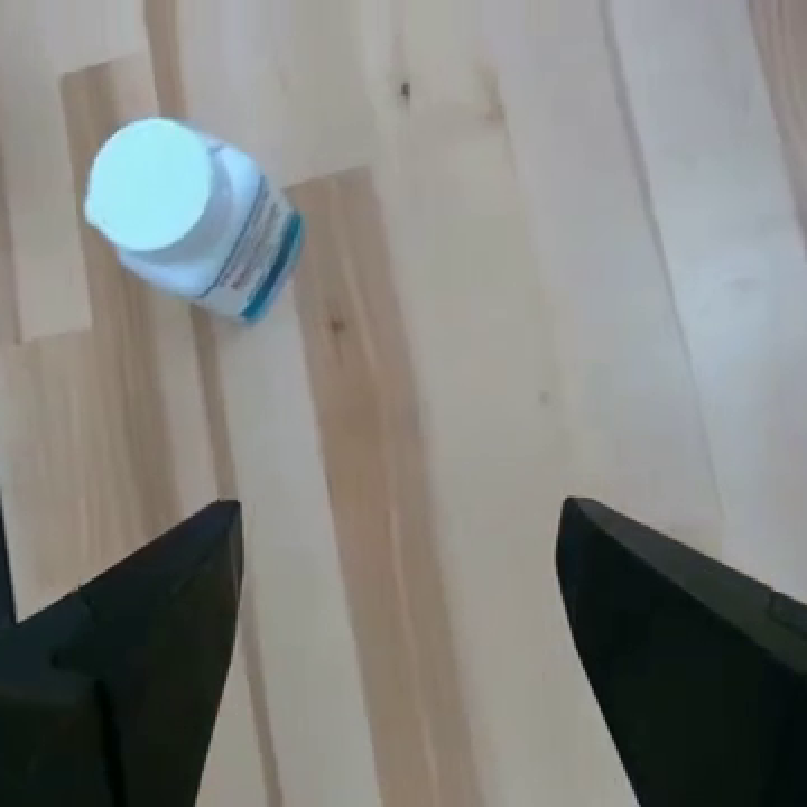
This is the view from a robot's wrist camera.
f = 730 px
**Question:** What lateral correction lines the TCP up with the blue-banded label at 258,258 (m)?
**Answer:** About 0.038 metres left.

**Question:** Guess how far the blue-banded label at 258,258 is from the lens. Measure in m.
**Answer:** The camera is 0.250 metres from the blue-banded label at 258,258.

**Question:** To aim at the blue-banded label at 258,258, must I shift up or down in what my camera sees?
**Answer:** Move the hand up.

